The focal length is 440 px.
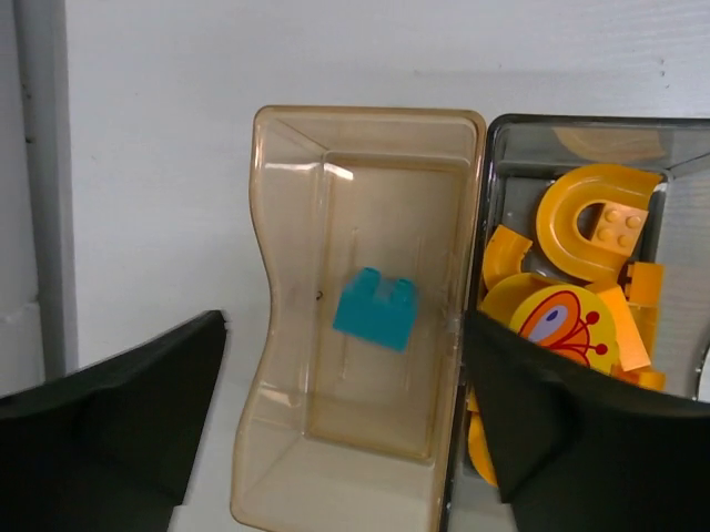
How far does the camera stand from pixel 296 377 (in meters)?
0.214

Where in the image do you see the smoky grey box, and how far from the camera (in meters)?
(577, 124), 0.127 meters

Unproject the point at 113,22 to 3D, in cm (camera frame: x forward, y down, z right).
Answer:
(24.1, -14.0, -13.7)

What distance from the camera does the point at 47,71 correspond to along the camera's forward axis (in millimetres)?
336

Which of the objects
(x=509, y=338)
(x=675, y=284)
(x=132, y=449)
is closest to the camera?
(x=132, y=449)

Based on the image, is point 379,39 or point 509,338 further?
point 379,39

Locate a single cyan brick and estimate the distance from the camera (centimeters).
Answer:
[375,308], 18.9 centimeters

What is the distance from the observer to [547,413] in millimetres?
83

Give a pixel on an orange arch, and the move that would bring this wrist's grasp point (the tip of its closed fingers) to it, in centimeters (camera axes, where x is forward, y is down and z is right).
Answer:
(572, 215), offset (2.9, -4.0, 9.5)

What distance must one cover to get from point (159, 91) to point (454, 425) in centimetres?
22.6

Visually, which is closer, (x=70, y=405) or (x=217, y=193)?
(x=70, y=405)

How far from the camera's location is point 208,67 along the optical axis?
0.748ft

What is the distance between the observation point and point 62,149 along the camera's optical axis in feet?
0.847

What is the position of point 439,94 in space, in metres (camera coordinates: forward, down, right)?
(0.199, -0.082, 0.037)

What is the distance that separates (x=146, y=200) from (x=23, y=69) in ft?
0.661

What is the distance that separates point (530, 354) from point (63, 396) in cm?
9.5

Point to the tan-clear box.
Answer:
[355,128]

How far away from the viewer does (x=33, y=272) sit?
340mm

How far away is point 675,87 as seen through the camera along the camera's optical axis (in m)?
0.175

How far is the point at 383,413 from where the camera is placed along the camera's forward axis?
0.218 meters

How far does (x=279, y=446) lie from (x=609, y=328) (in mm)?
146
